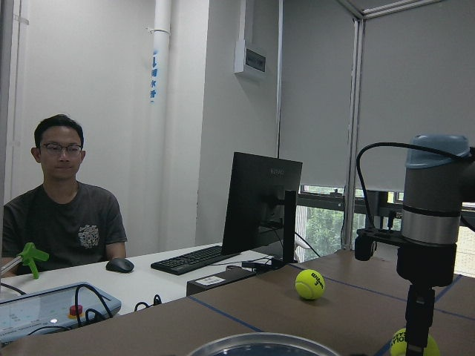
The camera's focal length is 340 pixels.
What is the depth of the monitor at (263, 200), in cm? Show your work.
Real size ≈ 31.5 cm
Endpoints: (258, 247), (269, 157)
Size in pixels = √((269 − 258)² + (247 − 157)²) = 91 px
Distance from the camera = focal length × real size ÷ size in pixels = 340 × 31.5 ÷ 91 = 117.7 cm
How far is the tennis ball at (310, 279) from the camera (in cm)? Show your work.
Real size ≈ 6.7 cm
Endpoints: (310, 269), (310, 299)
Size in pixels = 299 − 269 = 30 px
Distance from the camera = focal length × real size ÷ size in pixels = 340 × 6.7 ÷ 30 = 75.9 cm
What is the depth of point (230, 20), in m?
2.565
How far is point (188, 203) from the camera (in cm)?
245.6
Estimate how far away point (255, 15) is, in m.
2.796
